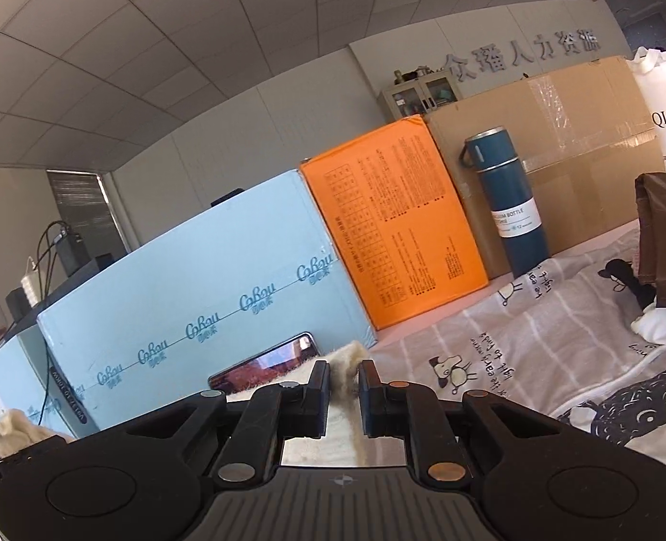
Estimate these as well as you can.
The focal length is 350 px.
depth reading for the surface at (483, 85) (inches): 142.0
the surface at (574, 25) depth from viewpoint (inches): 128.2
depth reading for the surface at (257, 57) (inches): 122.2
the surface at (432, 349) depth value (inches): 16.2
